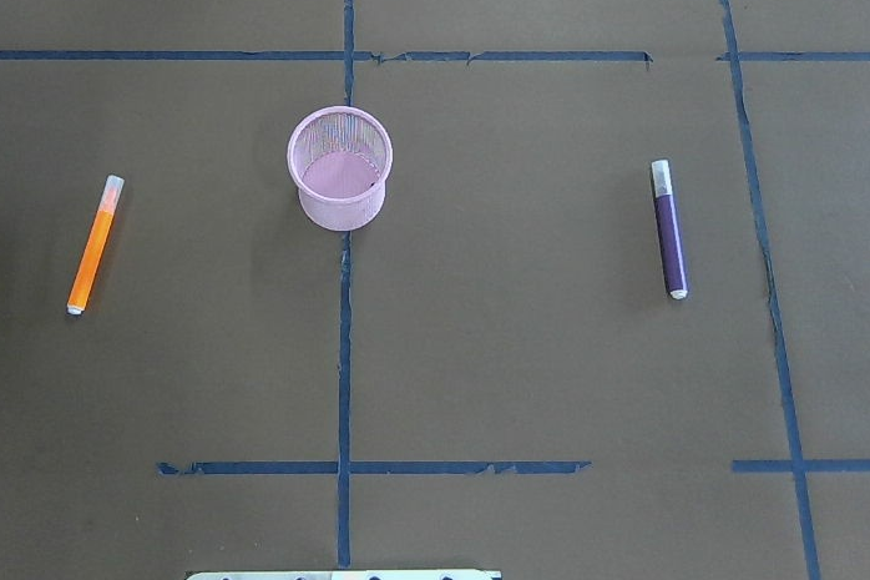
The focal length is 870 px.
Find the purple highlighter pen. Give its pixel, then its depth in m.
(671, 242), 0.824 m
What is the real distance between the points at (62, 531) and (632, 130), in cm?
63.8
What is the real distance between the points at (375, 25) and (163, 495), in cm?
49.2
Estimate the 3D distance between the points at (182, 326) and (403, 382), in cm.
20.8
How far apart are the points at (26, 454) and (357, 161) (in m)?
0.395
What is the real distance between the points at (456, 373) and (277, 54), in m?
0.365
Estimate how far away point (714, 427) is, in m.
0.772
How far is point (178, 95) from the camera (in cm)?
88.8
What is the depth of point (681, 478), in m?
0.757
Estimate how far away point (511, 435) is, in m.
0.766
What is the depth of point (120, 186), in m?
0.844
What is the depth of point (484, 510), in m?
0.747
